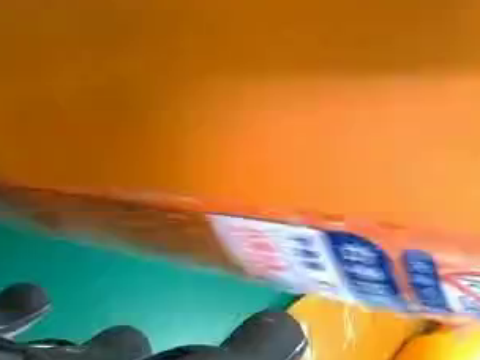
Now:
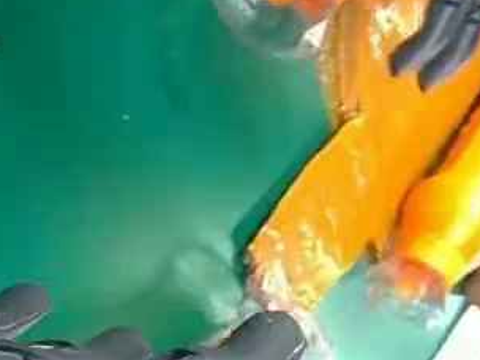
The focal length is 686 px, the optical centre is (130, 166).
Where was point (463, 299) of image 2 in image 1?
out of view
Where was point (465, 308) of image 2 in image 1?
out of view
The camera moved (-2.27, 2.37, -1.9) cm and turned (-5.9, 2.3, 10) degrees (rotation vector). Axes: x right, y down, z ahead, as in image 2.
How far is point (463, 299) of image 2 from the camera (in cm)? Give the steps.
Same point in image 1: out of view, so can't triangulate
Depth by eye: about 74.7 cm
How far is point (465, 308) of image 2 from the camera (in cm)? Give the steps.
Same point in image 1: out of view, so can't triangulate
Depth by eye: about 76.8 cm
